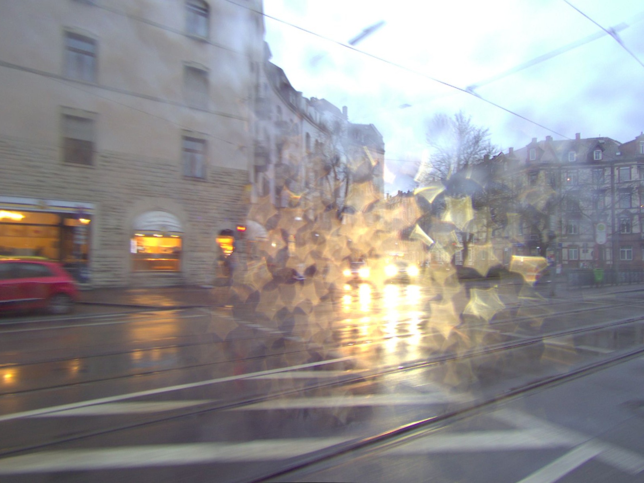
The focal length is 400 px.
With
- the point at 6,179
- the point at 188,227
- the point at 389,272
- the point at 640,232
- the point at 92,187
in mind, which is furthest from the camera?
the point at 640,232

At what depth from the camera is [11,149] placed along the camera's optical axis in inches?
603

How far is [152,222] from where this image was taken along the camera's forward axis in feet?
57.0

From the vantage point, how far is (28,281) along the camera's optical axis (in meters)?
10.8

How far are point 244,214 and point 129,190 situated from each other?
5719mm

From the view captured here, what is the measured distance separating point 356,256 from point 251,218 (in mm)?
26399

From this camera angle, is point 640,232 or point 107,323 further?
point 640,232

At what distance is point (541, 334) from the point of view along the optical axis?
55.2 feet

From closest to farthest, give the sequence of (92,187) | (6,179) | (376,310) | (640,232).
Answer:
(376,310)
(6,179)
(92,187)
(640,232)

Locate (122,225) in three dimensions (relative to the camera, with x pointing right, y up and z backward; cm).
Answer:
(-896, 69, -1760)

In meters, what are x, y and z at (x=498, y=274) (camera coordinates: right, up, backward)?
(7.88, -1.41, -17.84)

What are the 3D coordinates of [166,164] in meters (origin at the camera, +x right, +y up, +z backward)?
(-7.47, 3.56, -18.79)

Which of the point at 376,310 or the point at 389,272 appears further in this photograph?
the point at 389,272

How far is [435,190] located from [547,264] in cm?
1750

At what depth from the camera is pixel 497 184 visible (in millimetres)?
35988

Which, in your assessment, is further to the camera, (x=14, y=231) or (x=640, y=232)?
(x=640, y=232)

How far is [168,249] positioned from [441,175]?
74.5 ft

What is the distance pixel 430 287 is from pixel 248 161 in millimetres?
14843

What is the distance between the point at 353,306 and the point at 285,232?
24.6 metres

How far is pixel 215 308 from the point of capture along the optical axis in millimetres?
20338

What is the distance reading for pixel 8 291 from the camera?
10.5 metres

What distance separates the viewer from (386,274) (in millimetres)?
28247

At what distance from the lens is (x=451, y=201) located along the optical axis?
33.0 metres
